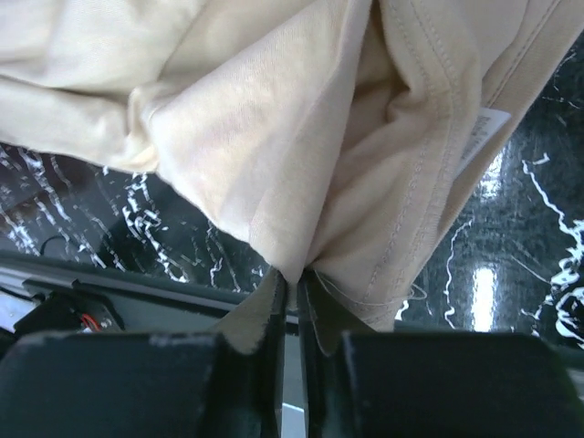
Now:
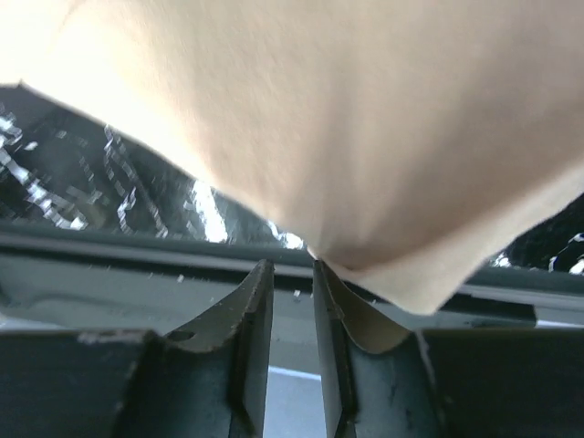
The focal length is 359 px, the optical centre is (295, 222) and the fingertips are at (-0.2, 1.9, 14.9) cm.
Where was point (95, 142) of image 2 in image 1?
[202, 228]
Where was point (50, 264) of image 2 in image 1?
[160, 307]
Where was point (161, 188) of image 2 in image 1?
[238, 259]
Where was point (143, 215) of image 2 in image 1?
[225, 277]
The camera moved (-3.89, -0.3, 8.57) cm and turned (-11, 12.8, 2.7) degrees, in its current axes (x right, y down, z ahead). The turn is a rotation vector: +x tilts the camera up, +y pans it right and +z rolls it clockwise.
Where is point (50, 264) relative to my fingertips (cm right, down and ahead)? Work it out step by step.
Match in image 1: (160, 307)
Lens distortion: small, but there's too little parallax to triangulate reliably
Estimated depth ≈ 28.7 cm
Right of the camera ≈ -19.9 cm
Down from the camera ≈ 3.3 cm
From the fingertips = (right, down, depth) − fingertips = (-19.9, 3.3, 28.7) − (-0.2, 1.9, 14.9) = (-19.7, 1.4, 13.8) cm
Between the fingers? no
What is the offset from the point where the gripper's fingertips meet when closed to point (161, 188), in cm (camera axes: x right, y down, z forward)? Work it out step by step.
Match in image 1: (238, 259)
Lens distortion: small
Corrected for the turn = (238, 259) rotated by (11, -12.8, -2.7) degrees = (152, 195)
Disparity in x = 152 − 161 = -9 px, too small to triangulate
Estimated depth ≈ 19.4 cm
Right of the camera = (x − centre x) × depth ÷ focal length = (161 − 295) × 19.4 ÷ 359 = -7.2 cm
Down from the camera = (y − centre y) × depth ÷ focal length = (188 − 222) × 19.4 ÷ 359 = -1.8 cm
From the fingertips = (right, down, depth) − fingertips = (-7.2, -1.8, 19.4) − (-0.2, 1.9, 14.9) = (-7.0, -3.7, 4.5) cm
Between the fingers? no
